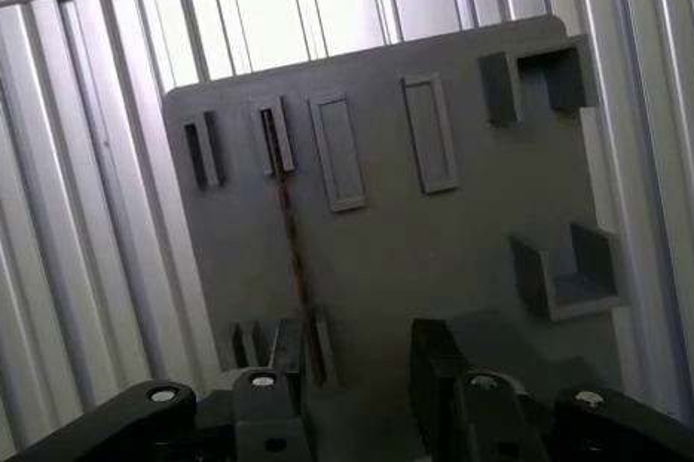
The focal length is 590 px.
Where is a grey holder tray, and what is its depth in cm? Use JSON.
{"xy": [434, 164], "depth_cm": 29.1}
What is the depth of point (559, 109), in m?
0.29
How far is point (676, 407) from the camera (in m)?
0.32
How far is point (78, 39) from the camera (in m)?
0.30
